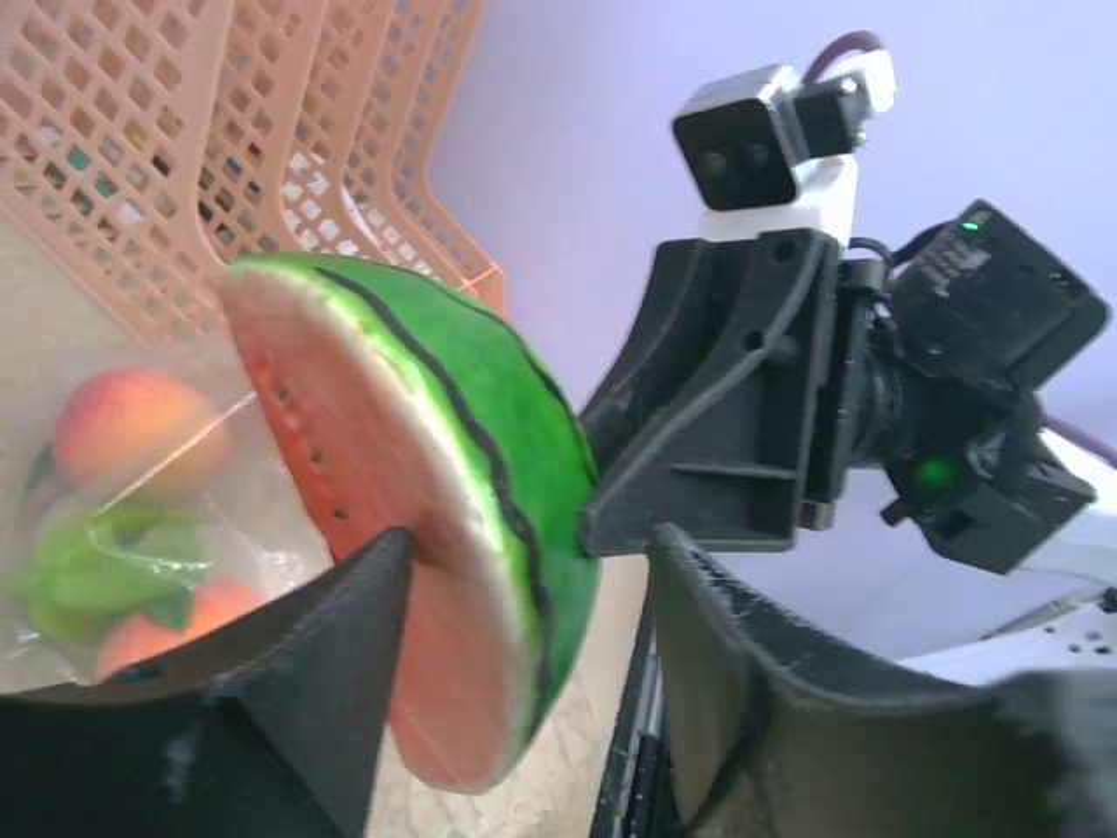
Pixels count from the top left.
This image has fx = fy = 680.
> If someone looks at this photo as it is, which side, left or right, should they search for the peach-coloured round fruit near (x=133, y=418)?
left
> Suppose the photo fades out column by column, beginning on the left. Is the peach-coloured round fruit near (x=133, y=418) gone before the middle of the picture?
yes
